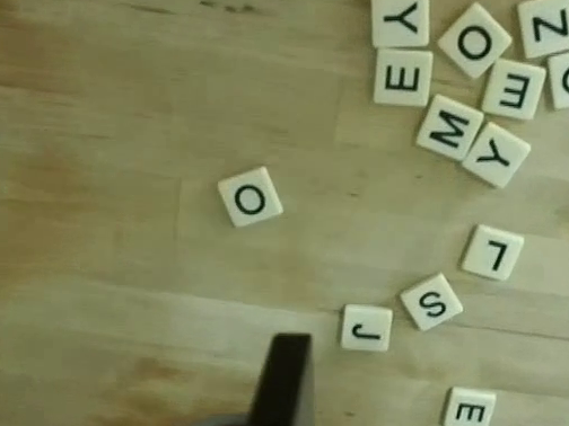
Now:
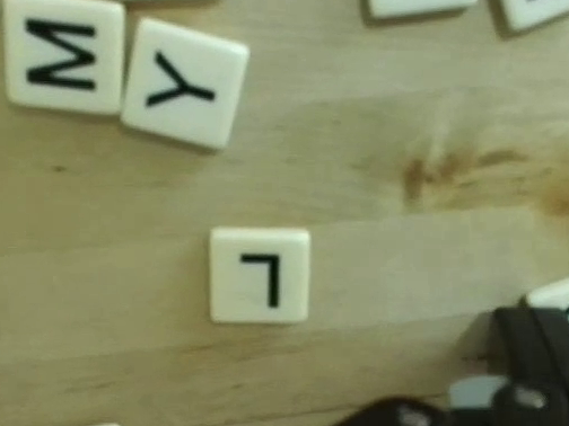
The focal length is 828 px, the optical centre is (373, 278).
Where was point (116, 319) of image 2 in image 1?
[413, 255]
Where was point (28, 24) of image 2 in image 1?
[440, 112]
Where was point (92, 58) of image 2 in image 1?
[461, 133]
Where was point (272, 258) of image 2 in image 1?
[503, 246]
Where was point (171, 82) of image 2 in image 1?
[491, 153]
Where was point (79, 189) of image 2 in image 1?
[424, 189]
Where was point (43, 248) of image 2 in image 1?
[395, 211]
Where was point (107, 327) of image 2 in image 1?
[407, 258]
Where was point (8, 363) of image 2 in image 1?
[352, 263]
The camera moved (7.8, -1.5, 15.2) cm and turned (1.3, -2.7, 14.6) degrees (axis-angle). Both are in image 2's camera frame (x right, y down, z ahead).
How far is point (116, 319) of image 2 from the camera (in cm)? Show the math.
Same point in image 1: (413, 255)
Lens distortion: small
Corrected for the turn = (413, 255) rotated by (-1.3, 2.7, -14.6) degrees = (447, 259)
Disparity in x = 447 − 116 = 331 px
Pixels from centre = 447 − 373 = 74 px
Depth = (focal length × move right − pixels from centre × move ahead) ÷ disparity = (828 × 7.8 − 74 × 15.2) ÷ 331 = (6458.4 − 1124.8) ÷ 331 = 5333.6 ÷ 331 = 16.1 cm
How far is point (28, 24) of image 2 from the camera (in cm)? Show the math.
Same point in image 1: (440, 112)
Lens distortion: small
Corrected for the turn = (440, 112) rotated by (-1.3, 2.7, -14.6) degrees = (437, 114)
Disparity in x = 437 − 28 = 409 px
Pixels from centre = 437 − 373 = 64 px
Depth = (focal length × move right − pixels from centre × move ahead) ÷ disparity = (828 × 7.8 − 64 × 15.2) ÷ 409 = (6458.4 − 972.8) ÷ 409 = 5485.6 ÷ 409 = 13.4 cm
